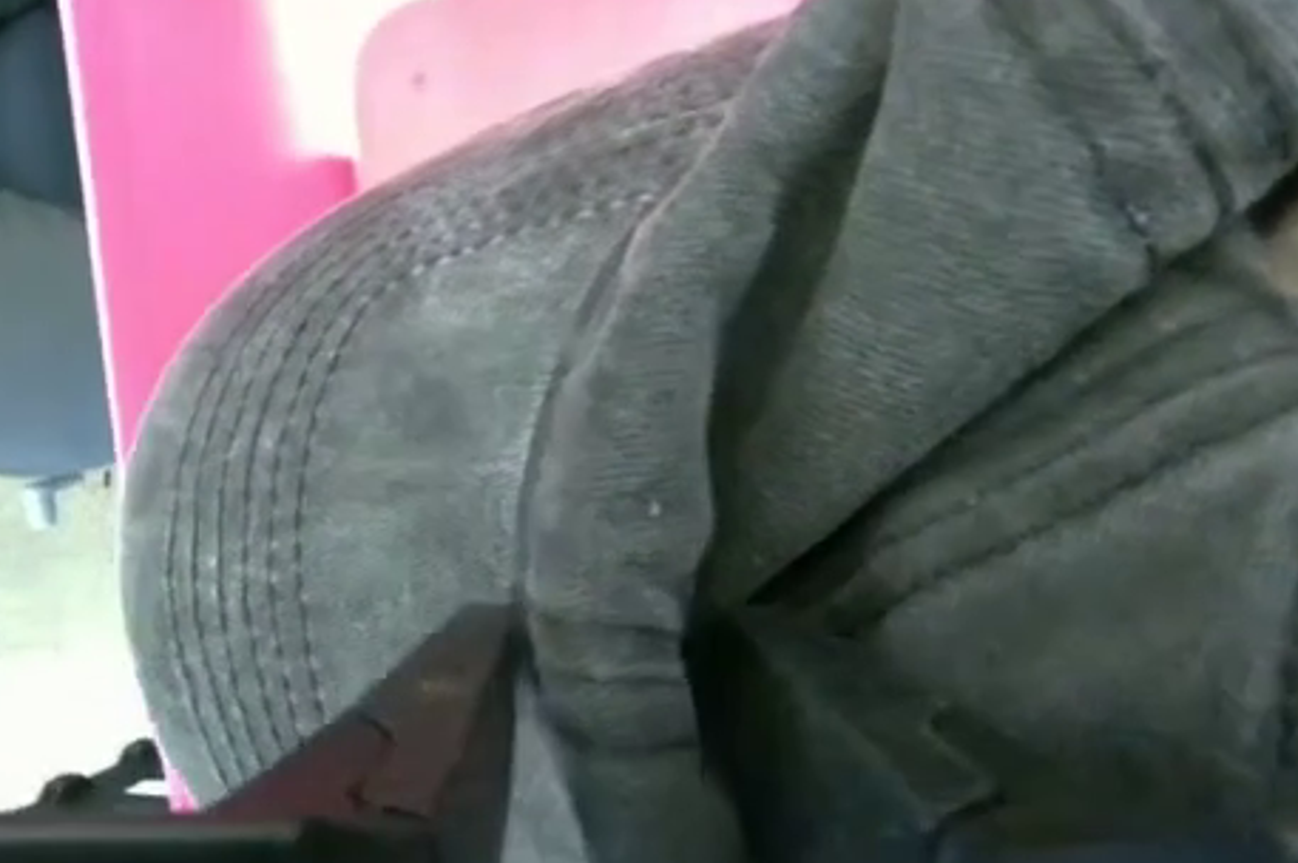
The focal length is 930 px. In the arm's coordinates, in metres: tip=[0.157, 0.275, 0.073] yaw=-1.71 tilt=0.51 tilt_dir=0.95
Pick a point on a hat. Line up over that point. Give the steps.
Hat: pixel (614, 634)
Where the gripper would land: (619, 625)
Offset right in the picture ≈ 0.006 m
Offset up in the picture ≈ 0.005 m
Picture right, in the arm's axes = (cos(yaw), sin(yaw)) = (cos(-1.71), sin(-1.71)) = (-0.139, -0.990)
Picture up, in the arm's axes = (-sin(yaw), cos(yaw)) = (0.990, -0.139)
Move = offset right * picture right + offset up * picture up = 0.006 * (-0.139, -0.990) + 0.005 * (0.990, -0.139) = (0.004, -0.007) m
Goal = tip + move = (0.157, 0.275) + (0.004, -0.007) = (0.161, 0.268) m
Length of the move = sqrt(0.004^2 + (-0.007)^2) = 0.008 m
Already lined up (within 0.02 m)? 0.008 < 0.02, so yes
